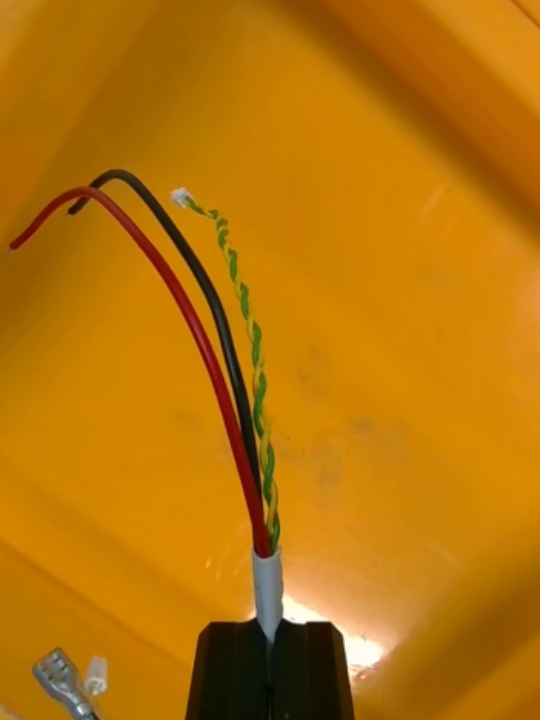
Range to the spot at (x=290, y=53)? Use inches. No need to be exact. roughly 8in
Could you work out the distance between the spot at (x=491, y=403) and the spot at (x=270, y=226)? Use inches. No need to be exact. roughly 5in
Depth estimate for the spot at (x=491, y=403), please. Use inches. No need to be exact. roughly 10in
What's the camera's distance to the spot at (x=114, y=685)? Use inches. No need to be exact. roughly 11in
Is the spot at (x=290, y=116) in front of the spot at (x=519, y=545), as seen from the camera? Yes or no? yes
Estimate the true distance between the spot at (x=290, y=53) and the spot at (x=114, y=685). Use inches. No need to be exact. roughly 11in
